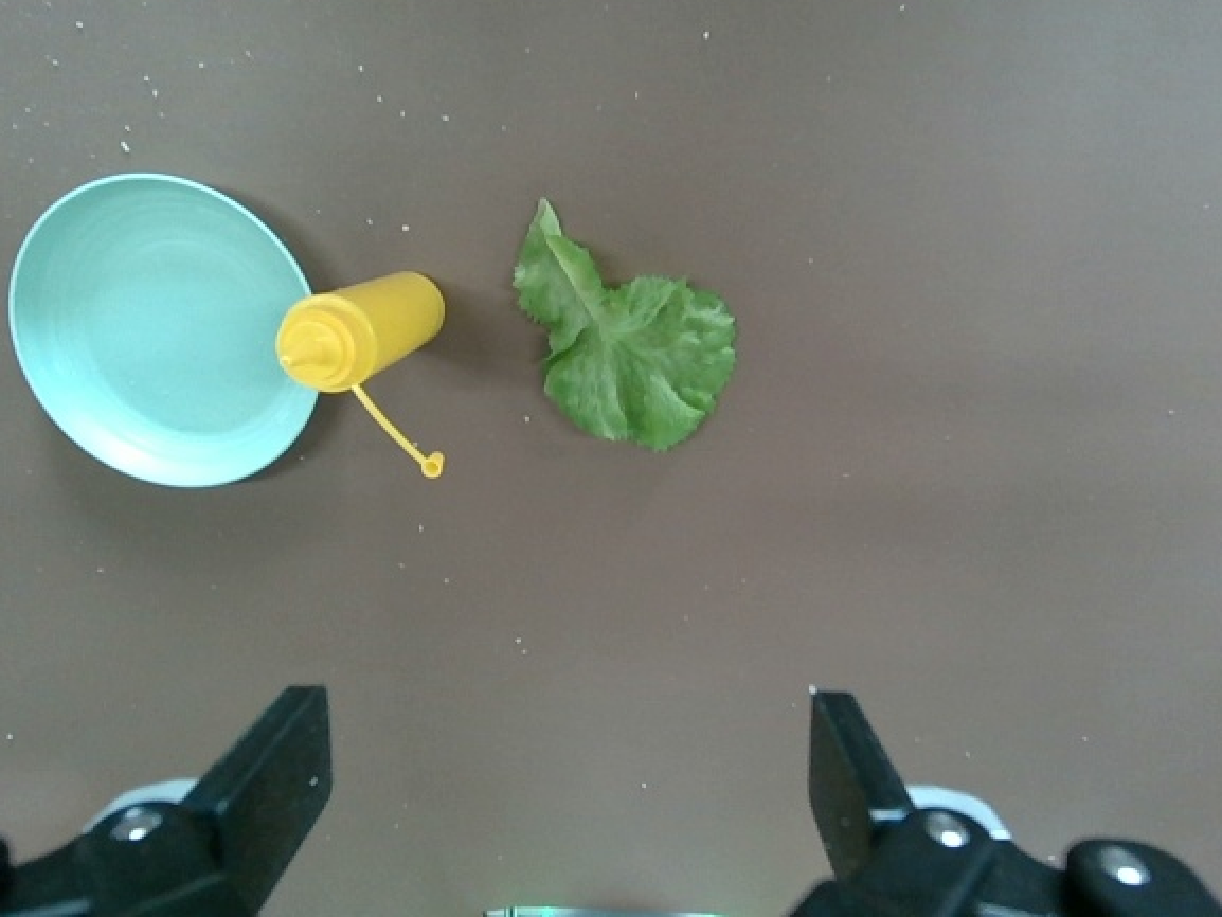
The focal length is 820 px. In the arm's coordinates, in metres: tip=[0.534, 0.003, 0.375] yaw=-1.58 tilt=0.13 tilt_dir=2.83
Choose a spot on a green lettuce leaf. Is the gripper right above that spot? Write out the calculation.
Green lettuce leaf: at (630, 346)
Going straight down, the gripper lands at: (632, 368)
Error right in the picture ~ -0.001 m
Error up in the picture ~ 0.015 m
Picture right, in the arm's axes = (cos(yaw), sin(yaw)) = (cos(-1.58), sin(-1.58)) = (-0.009, -1.000)
Picture up, in the arm's axes = (-sin(yaw), cos(yaw)) = (1.000, -0.009)
Move = error right * picture right + error up * picture up = -0.001 * (-0.009, -1.000) + 0.015 * (1.000, -0.009) = (0.015, 0.001) m
New position = tip + move = (0.534, 0.003) + (0.015, 0.001) = (0.549, 0.004) m
Distance to move = sqrt(0.015**2 + 0.001**2) = 0.015 m
Lined up (within 0.02 m)? 0.015 < 0.02, so yes
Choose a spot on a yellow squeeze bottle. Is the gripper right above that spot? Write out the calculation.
Yellow squeeze bottle: at (363, 333)
Going straight down, the gripper lands at: (632, 368)
Error right in the picture ~ -0.124 m
Error up in the picture ~ 0.042 m
Picture right, in the arm's axes = (cos(yaw), sin(yaw)) = (cos(-1.58), sin(-1.58)) = (-0.009, -1.000)
Picture up, in the arm's axes = (-sin(yaw), cos(yaw)) = (1.000, -0.009)
Move = error right * picture right + error up * picture up = -0.124 * (-0.009, -1.000) + 0.042 * (1.000, -0.009) = (0.043, 0.124) m
New position = tip + move = (0.534, 0.003) + (0.043, 0.124) = (0.577, 0.127) m
Distance to move = sqrt(0.043**2 + 0.124**2) = 0.131 m
Lined up (within 0.02 m)? 0.131 >= 0.02, so no
